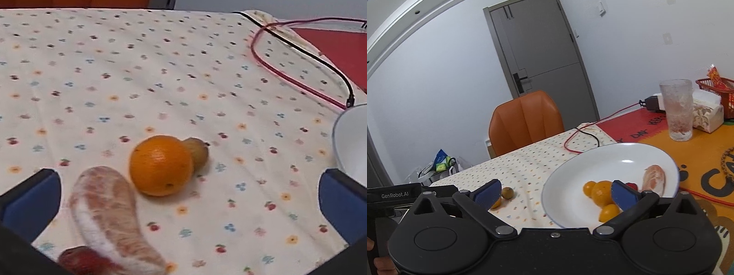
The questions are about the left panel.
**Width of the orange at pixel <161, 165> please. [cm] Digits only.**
4.3

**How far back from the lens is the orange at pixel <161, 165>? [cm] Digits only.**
26.2

